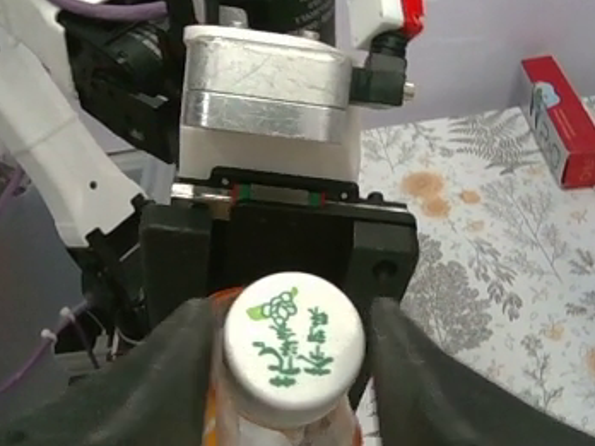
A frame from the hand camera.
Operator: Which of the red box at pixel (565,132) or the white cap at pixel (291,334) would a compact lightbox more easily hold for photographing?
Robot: The white cap
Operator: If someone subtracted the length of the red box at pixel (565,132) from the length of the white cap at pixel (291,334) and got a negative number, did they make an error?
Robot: No
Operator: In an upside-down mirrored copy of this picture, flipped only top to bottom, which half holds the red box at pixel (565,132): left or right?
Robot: Right
